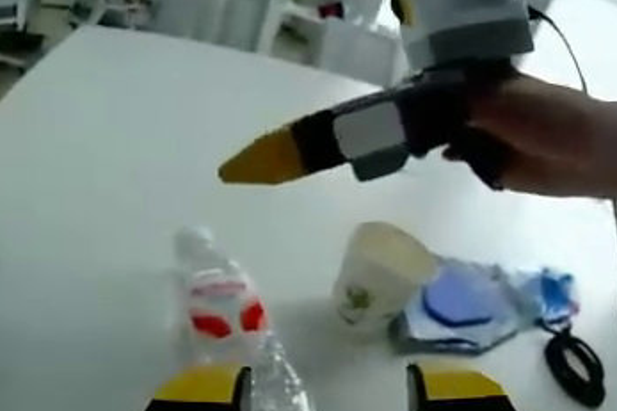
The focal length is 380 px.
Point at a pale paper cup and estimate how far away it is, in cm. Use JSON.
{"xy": [381, 273], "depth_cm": 26.3}
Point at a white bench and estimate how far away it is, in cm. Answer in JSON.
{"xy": [70, 177], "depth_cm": 32.9}
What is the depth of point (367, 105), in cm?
17.1
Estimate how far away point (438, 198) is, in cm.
61.7
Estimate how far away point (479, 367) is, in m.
0.321
